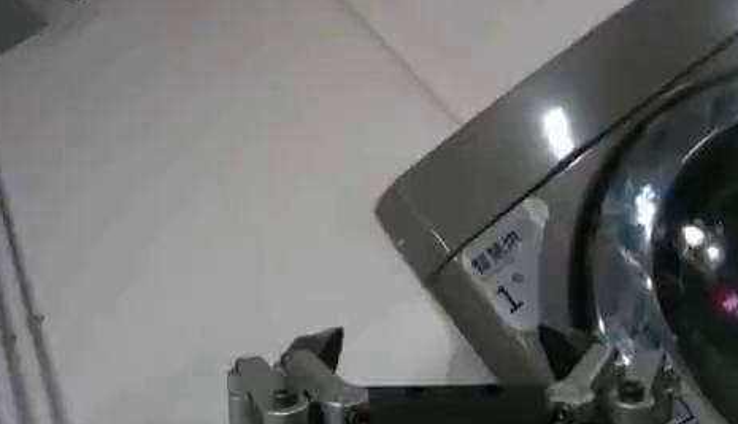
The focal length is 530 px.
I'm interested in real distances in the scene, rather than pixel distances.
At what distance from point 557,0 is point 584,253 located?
1462mm

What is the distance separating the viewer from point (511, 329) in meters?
0.579

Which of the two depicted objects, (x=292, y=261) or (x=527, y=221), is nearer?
(x=527, y=221)

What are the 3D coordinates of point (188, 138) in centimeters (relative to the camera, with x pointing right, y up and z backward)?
(-63.9, 26.0, -194.7)

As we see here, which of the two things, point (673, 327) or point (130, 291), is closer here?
point (673, 327)

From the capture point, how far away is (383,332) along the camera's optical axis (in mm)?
1418

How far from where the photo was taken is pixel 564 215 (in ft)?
1.998

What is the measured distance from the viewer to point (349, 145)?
173.5 cm

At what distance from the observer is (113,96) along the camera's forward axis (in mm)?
2163

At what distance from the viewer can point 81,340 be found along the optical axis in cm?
167.4

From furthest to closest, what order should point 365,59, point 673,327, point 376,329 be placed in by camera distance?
point 365,59
point 376,329
point 673,327

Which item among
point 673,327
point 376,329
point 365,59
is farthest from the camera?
point 365,59

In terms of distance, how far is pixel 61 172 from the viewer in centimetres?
204.2

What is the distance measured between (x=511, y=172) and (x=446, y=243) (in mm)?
123

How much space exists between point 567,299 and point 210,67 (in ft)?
6.044

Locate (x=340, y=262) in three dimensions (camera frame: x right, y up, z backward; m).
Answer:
(-0.079, -0.149, -1.551)

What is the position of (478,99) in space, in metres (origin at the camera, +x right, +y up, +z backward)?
(0.357, 0.364, -1.672)

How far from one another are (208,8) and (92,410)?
1573 millimetres

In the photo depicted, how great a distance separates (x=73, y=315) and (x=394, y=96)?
1235 mm

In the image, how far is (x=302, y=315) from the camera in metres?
1.508

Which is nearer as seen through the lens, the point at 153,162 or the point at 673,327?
the point at 673,327

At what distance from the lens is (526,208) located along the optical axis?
62.7cm

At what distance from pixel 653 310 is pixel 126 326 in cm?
154.6
